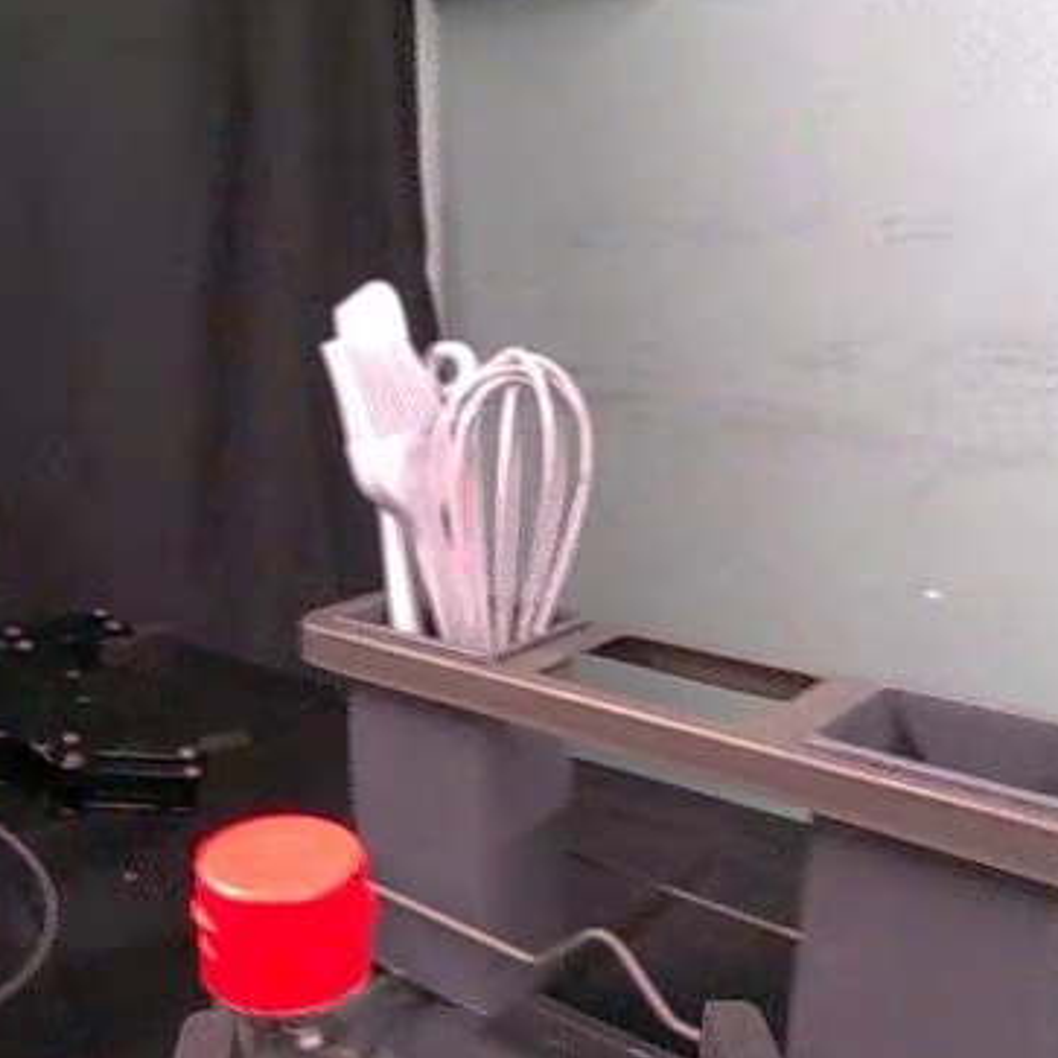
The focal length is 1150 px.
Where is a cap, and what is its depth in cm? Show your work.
Position in the image: (281, 881)
Edge pixels: (284, 817), (284, 1015)
Size in pixels = 1015 − 817 = 198 px
True size ≈ 3.4 cm
Distance = focal length × true size ÷ size in pixels = 1150 × 3.4 ÷ 198 = 19.7 cm
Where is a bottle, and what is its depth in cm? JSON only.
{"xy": [287, 977], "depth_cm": 18.6}
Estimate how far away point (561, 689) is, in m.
0.298
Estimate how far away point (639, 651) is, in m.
0.335
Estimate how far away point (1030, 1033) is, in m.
0.241
